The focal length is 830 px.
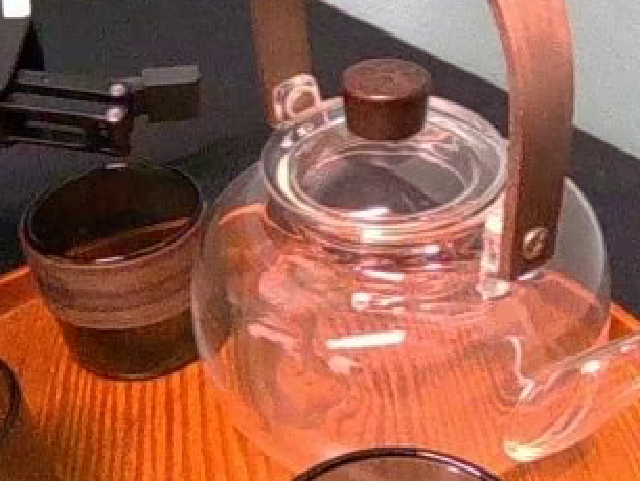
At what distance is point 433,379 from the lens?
0.232 m

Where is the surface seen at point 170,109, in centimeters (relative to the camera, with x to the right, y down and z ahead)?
(-5.0, -4.4, 28.9)

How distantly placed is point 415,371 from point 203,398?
0.354 feet

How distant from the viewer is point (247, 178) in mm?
288

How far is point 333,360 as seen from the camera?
0.239 metres

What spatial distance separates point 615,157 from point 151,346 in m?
0.266

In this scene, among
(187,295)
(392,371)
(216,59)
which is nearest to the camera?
(392,371)

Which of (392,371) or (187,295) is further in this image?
(187,295)

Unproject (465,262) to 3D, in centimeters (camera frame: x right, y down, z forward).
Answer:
(4.1, 0.6, 22.9)

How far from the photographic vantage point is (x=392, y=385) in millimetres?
235

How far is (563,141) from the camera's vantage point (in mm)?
201

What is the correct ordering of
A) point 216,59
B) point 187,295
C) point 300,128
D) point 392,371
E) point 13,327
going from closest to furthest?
point 392,371 → point 300,128 → point 187,295 → point 13,327 → point 216,59

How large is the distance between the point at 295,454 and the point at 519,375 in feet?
0.252

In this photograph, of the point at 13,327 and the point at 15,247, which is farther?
the point at 15,247

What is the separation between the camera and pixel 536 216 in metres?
0.210

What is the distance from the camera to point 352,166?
0.824 ft

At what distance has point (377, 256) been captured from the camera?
0.234 meters

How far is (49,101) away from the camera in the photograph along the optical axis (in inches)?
10.75

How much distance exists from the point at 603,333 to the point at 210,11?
0.489m

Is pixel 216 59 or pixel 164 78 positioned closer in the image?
pixel 164 78

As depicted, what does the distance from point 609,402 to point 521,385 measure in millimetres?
25

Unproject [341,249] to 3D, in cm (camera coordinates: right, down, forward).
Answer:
(0.7, 0.3, 23.8)

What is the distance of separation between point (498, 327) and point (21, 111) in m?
0.164
